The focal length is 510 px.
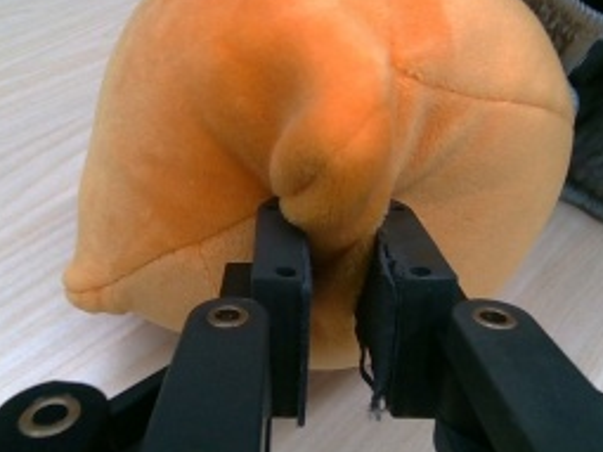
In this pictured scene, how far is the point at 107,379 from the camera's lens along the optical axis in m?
0.156

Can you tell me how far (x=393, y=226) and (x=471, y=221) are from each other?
0.034 m

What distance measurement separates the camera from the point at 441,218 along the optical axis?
0.117 metres

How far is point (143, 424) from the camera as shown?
0.067 m

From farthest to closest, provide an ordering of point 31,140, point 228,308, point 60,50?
point 60,50
point 31,140
point 228,308

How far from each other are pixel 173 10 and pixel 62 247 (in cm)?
11.8

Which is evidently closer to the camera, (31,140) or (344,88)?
(344,88)

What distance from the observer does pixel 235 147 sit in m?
0.100

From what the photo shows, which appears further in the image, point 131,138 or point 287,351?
point 131,138

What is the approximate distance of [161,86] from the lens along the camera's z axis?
0.330ft

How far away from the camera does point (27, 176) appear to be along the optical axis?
20.6cm

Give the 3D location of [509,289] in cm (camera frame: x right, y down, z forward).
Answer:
(7.5, 2.3, 18.9)

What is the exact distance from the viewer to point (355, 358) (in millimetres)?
118

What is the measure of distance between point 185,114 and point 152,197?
22 millimetres

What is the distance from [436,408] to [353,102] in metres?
0.052

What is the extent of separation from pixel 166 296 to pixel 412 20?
0.083m

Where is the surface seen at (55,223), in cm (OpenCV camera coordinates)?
(-9.4, -0.1, 19.2)

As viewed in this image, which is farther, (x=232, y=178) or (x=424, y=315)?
(x=232, y=178)

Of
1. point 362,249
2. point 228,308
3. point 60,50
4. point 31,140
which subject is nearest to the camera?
point 228,308

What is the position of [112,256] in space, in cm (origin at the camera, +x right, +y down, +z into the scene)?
(-4.7, 0.8, 12.5)

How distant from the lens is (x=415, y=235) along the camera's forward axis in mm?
92

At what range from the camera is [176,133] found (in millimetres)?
102

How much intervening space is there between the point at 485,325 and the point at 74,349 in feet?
0.442
